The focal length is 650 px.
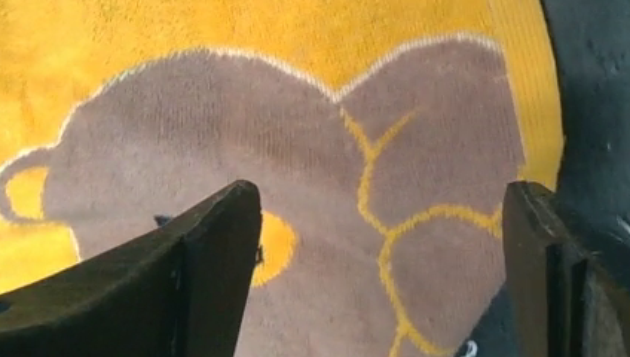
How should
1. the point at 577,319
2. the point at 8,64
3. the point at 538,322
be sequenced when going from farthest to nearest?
the point at 8,64 > the point at 538,322 > the point at 577,319

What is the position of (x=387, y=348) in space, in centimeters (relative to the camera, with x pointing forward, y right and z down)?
(23.1, 2.6, 5.9)

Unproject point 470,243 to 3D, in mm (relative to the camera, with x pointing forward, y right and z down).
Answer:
(214, 52, 22)

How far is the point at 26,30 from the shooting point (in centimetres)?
26.2

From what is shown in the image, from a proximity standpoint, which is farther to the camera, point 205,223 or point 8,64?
point 8,64

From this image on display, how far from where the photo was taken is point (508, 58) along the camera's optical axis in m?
0.192

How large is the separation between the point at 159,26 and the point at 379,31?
0.083 meters

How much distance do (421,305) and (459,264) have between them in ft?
0.067

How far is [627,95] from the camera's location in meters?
0.182

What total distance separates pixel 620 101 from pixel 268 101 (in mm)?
118

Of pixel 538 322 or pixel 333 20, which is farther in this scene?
pixel 333 20

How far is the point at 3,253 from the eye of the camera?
0.988 ft

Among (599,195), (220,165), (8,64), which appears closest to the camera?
(599,195)

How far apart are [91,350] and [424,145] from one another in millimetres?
153

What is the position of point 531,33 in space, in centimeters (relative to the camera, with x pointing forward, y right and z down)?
(18.7, 6.6, -4.4)

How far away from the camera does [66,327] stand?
7.2 centimetres

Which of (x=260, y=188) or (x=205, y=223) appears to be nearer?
(x=205, y=223)

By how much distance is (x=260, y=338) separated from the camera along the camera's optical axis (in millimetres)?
255

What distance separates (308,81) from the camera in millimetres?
222

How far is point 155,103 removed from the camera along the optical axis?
0.249 meters

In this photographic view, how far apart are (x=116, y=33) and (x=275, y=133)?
0.070m

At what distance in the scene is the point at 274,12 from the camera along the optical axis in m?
0.218

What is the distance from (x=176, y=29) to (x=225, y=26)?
0.78 inches
